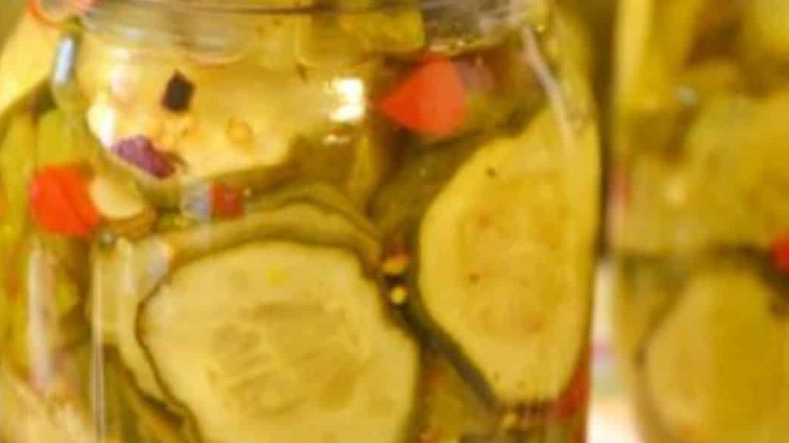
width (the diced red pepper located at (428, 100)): 12 millimeters
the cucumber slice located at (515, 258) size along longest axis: 39 millimeters
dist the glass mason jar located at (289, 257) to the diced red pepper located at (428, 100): 29 millimeters
